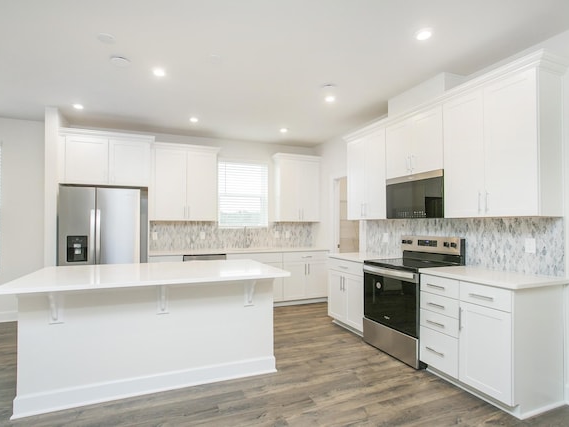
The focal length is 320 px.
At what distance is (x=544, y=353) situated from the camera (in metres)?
2.40

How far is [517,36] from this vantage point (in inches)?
102

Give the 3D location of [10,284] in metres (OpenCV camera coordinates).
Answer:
(-1.83, 0.47, 2.11)

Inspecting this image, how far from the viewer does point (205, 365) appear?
2.74 m

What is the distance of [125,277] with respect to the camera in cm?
238

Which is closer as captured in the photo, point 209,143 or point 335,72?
point 335,72

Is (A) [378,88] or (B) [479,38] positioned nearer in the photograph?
(B) [479,38]

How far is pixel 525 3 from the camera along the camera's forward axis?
2189 mm

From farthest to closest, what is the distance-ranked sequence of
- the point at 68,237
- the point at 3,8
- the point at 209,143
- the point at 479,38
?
the point at 209,143, the point at 68,237, the point at 479,38, the point at 3,8

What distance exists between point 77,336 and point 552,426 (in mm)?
3366

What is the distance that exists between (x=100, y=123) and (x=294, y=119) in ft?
9.34

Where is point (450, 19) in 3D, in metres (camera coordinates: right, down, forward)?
(1.18, -1.38, 2.34)

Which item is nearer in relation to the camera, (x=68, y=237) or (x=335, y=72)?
(x=335, y=72)

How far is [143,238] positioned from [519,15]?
4.87 m

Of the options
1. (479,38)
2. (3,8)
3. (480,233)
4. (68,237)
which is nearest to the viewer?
(3,8)

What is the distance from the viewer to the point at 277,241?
19.5 feet

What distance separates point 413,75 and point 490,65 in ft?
2.18

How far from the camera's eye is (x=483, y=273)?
270 centimetres

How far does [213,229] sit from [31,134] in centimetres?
295

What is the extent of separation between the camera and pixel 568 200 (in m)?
2.47

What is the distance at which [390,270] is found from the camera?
10.7 ft

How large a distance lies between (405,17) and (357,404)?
111 inches

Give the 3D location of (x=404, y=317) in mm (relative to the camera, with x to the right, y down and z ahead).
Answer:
(1134, 986, 3106)
